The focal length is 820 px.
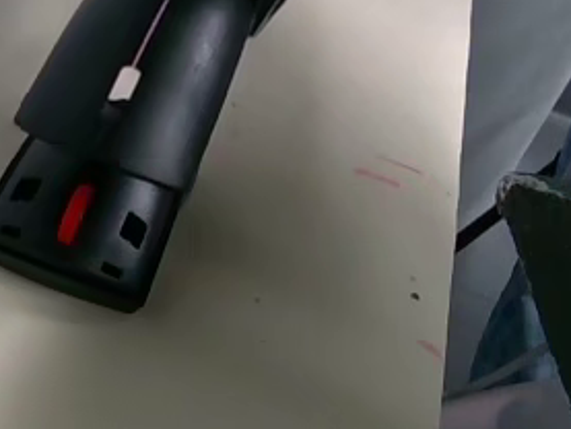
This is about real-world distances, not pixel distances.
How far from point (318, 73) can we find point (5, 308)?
212mm

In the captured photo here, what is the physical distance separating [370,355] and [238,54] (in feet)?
0.34

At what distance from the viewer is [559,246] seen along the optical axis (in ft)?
0.31

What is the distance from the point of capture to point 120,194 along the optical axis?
0.757ft

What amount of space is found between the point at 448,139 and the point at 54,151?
20.2cm

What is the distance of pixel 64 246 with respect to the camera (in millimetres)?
218

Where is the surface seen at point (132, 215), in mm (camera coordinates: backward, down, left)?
(-232, 0, 44)

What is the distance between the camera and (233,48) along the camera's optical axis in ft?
0.87

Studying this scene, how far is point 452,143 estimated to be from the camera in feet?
1.23

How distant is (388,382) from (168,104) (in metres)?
0.10

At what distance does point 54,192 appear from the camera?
0.23 meters

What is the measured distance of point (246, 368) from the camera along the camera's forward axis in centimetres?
23.7

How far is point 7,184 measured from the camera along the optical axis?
22.6cm

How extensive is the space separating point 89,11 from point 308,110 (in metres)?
0.13

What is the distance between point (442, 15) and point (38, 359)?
1.299 feet

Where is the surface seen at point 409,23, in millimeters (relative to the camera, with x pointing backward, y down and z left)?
(-479, -112, -71)

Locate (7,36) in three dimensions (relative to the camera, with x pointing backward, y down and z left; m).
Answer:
(-0.313, -0.072, 0.113)

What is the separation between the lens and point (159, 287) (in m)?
0.25
